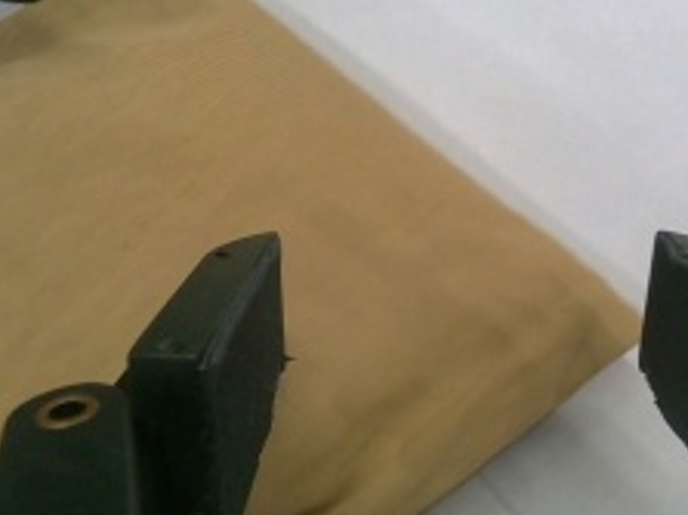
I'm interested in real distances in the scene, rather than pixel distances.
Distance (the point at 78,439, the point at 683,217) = 137 millimeters.
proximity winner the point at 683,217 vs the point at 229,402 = The point at 229,402.
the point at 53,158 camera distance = 188 millimeters.
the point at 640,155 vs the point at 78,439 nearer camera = The point at 78,439.
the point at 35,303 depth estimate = 167 millimeters.
